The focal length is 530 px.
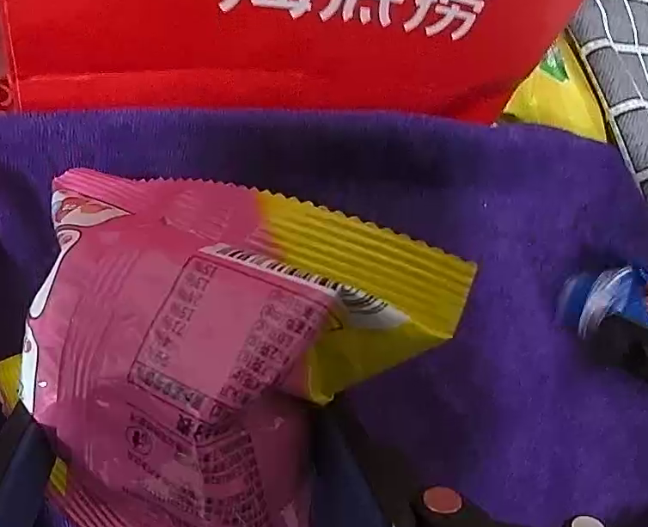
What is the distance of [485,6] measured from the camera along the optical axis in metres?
0.174

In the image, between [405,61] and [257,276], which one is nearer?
[257,276]

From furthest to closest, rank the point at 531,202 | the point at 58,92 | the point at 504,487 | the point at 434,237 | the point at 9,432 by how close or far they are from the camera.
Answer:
the point at 531,202 → the point at 434,237 → the point at 504,487 → the point at 58,92 → the point at 9,432

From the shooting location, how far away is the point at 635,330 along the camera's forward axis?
17.4cm

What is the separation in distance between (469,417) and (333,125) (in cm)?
12.2

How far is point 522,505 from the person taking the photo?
184 mm

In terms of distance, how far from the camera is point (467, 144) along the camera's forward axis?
0.745ft

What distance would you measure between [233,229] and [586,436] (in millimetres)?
195

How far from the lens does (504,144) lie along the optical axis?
237mm

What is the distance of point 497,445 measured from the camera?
0.192m

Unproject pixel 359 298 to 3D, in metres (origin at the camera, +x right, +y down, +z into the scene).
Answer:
(0.006, 0.006, 0.092)

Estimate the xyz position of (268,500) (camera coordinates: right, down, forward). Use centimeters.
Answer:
(-0.9, 4.6, 9.6)

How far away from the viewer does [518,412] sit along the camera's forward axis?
20.2 cm

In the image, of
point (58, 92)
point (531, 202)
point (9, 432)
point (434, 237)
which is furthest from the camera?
point (531, 202)

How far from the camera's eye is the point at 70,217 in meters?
0.103

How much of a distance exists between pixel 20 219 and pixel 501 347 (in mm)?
191

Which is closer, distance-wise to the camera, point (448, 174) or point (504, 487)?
point (504, 487)

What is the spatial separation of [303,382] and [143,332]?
0.030 metres

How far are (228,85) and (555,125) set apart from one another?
185 mm

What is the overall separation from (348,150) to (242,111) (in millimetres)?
46

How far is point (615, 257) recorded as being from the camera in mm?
255

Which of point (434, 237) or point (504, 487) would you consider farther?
point (434, 237)

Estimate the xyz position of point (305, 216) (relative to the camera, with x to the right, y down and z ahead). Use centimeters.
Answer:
(-0.4, -0.9, 10.4)
